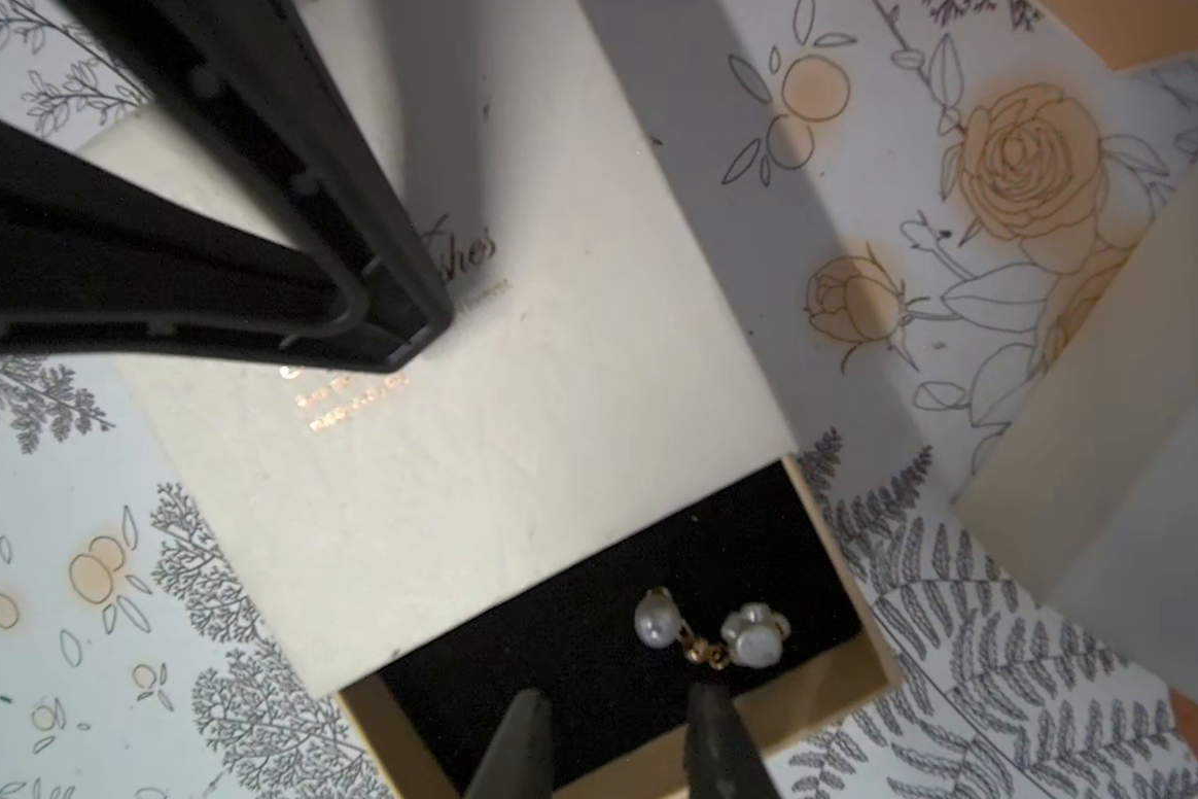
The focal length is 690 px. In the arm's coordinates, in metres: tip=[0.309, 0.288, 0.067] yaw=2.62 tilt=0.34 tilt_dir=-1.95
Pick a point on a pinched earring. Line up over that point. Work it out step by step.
Pinched earring: pixel (756, 627)
Going straight down, the gripper lands at: (625, 599)
Error right in the image: about 0.023 m
Error up in the image: about -0.002 m
Image right, in the arm's axes = (cos(yaw), sin(yaw)) = (cos(2.62), sin(2.62)) = (-0.867, 0.498)
Image up, in the arm's axes = (-sin(yaw), cos(yaw)) = (-0.498, -0.867)
Move = error right * image right + error up * image up = 0.023 * (-0.867, 0.498) + (-0.002) * (-0.498, -0.867) = (-0.019, 0.013) m
Target = tip + move = (0.309, 0.288) + (-0.019, 0.013) = (0.290, 0.301) m
Length of the move = sqrt((-0.019)^2 + 0.013^2) = 0.023 m
Already lined up (within 0.02 m)? 0.023 >= 0.02, so no
